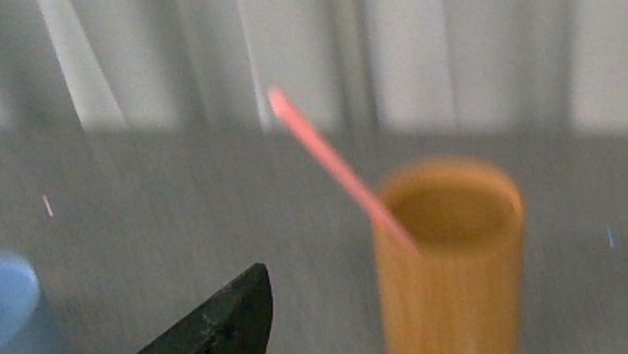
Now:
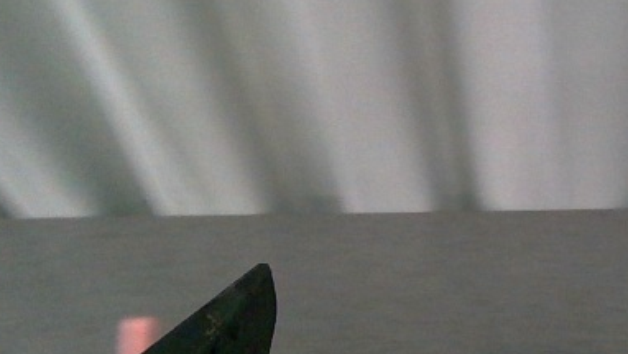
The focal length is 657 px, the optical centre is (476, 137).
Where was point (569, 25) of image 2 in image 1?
out of view
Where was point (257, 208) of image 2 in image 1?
[174, 120]
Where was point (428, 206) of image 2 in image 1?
[334, 122]
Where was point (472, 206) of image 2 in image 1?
[375, 124]
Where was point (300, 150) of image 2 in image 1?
[219, 70]
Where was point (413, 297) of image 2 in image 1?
[311, 185]
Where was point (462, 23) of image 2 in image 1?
out of view
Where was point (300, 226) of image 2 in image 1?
[213, 135]
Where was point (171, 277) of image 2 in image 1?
[86, 170]
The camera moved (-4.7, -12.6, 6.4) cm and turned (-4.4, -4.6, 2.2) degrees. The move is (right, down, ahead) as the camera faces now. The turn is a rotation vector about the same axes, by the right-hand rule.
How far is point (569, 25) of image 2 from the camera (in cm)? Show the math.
In image 1: out of view, so can't triangulate
Depth ≈ 46.5 cm
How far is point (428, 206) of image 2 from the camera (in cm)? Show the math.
In image 1: (334, 122)
Lens distortion: small
Corrected for the turn = (334, 122) rotated by (4.4, 4.6, -2.2) degrees = (386, 76)
Shift in y = 76 - 206 = -130 px
Pixels from centre = 76 - 137 = -61 px
Depth = (focal length * move down - pixels from centre * move ahead) / shift = (657 * (-12.6) - (-61) * 6.4) / (-130) = (-8278.2 - (-390.4)) / (-130) = -7887.8 / (-130) = 60.7 cm
